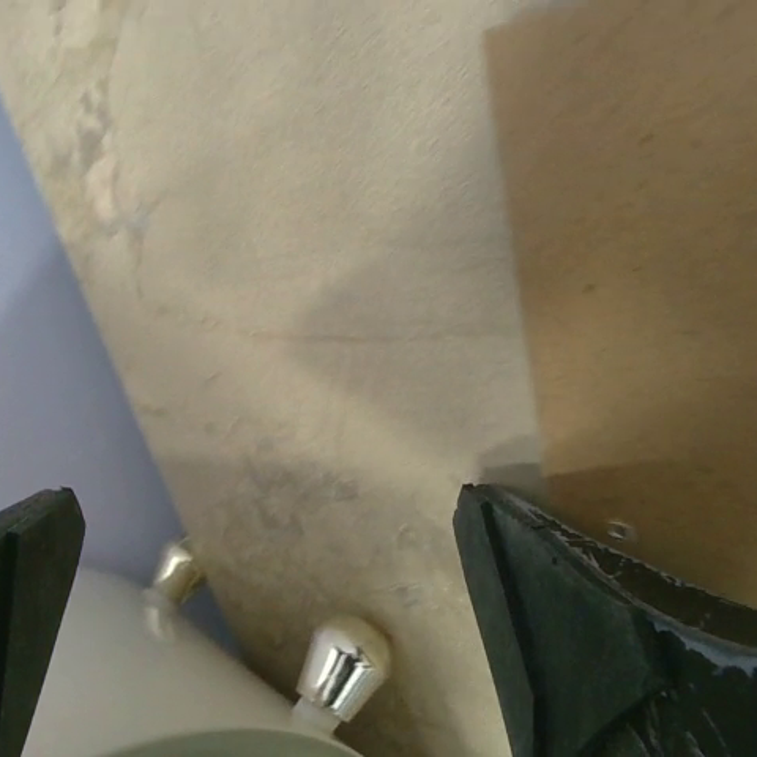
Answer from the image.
Measured left/right from the fingertips, the brown backing board at x=732, y=134 sits six centimetres to the right.
The camera is separated from the brown backing board at x=732, y=134 by nine centimetres.
